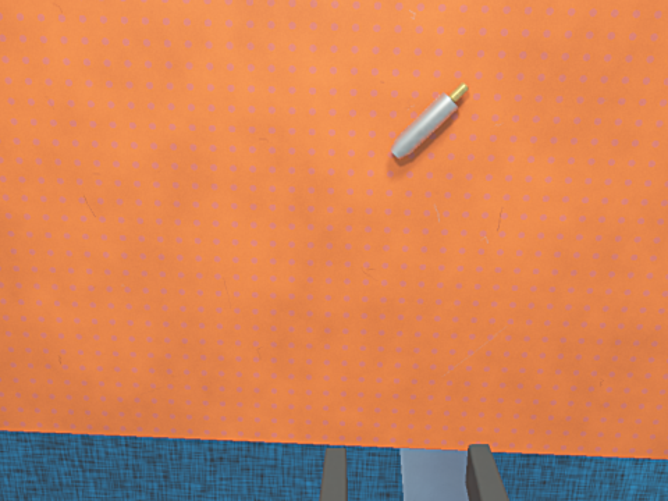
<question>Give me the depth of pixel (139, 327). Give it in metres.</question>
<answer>0.424 m</answer>
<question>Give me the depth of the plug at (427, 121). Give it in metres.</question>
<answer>0.361 m</answer>
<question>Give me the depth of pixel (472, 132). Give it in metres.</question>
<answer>0.373 m</answer>
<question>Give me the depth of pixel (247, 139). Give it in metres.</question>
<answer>0.380 m</answer>
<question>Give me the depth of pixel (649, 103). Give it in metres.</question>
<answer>0.363 m</answer>
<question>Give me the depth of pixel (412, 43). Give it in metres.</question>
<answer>0.359 m</answer>
